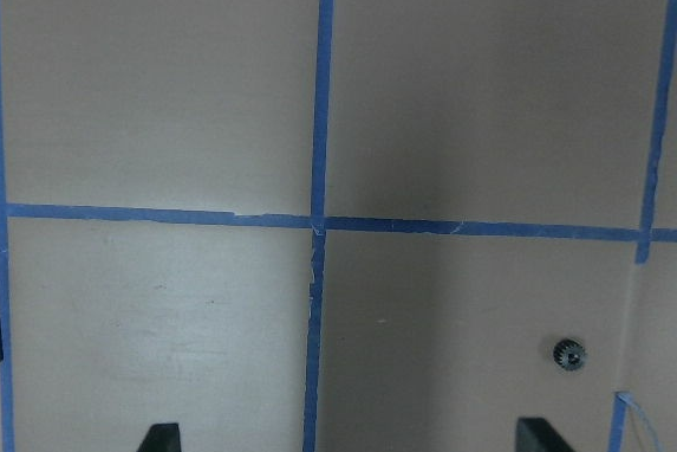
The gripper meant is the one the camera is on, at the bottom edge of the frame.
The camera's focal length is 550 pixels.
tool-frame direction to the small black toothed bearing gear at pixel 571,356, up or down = down
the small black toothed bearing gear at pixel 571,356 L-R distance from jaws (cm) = right by 19.0
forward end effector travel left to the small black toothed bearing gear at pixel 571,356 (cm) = 25.1
